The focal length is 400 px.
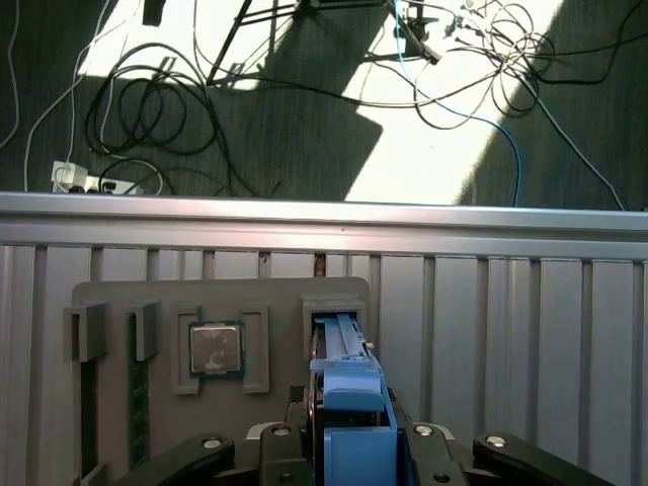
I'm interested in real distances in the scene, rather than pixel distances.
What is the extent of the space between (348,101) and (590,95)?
716mm

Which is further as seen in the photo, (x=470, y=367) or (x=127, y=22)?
(x=127, y=22)

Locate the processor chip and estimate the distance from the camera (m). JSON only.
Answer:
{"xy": [215, 349], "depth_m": 0.265}

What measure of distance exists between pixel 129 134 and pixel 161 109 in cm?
11.4

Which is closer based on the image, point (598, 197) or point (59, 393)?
point (59, 393)

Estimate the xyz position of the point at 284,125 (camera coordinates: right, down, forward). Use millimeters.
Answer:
(-114, -351, 1141)

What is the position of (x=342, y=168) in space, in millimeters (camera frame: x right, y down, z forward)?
(53, -228, 1145)

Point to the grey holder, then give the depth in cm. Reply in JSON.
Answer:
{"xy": [274, 294], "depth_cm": 27.9}

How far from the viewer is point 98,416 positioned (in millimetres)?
274

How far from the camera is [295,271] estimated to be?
0.288 meters

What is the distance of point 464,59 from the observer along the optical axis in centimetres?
115.9

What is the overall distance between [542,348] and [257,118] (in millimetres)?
1015

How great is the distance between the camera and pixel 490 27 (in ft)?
3.815

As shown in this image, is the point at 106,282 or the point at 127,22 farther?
the point at 127,22

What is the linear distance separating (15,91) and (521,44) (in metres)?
1.464

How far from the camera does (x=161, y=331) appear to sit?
0.892ft

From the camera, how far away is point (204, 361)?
26.6 cm

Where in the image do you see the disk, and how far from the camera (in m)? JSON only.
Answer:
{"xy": [344, 349], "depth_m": 0.167}

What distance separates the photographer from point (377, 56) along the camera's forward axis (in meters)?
1.152

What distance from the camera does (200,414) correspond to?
0.275 m
